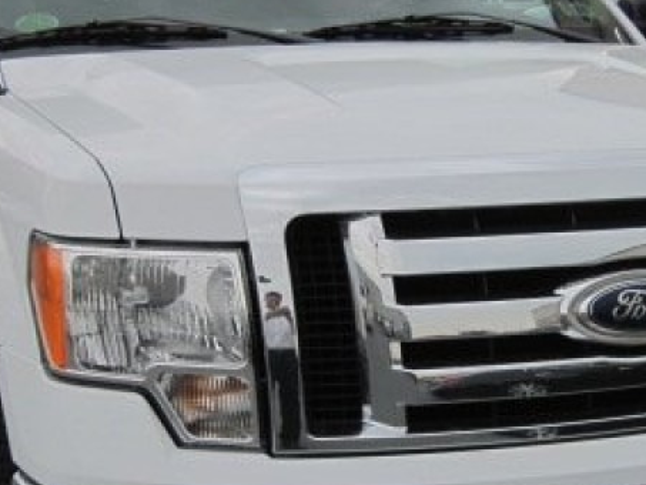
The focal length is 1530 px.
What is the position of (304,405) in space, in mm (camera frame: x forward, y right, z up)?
(2490, -30, -267)

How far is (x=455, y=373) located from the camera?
8.21 ft

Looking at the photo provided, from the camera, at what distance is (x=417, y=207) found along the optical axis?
2.49 meters

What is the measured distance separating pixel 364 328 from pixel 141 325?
1.22 ft

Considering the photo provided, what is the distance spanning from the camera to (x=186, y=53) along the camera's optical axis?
3631 millimetres

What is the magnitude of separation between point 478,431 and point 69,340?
70 cm

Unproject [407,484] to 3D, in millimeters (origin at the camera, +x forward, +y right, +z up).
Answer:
(2446, 136, -390)

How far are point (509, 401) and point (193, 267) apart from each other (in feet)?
1.88

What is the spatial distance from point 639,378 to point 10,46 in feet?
6.22

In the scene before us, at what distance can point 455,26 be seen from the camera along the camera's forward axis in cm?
395

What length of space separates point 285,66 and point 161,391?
114 cm

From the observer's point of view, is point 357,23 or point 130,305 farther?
point 357,23

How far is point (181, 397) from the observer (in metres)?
2.52

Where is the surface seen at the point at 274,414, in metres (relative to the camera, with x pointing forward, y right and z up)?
(2.48, -0.08, -0.28)

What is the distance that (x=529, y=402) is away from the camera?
8.38ft

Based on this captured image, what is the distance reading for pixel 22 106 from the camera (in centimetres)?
321

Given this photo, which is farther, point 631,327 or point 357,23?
point 357,23

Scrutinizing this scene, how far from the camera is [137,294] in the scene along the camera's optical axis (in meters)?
2.54

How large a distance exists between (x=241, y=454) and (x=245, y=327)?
21 cm

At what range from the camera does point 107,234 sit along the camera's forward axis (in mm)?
2550
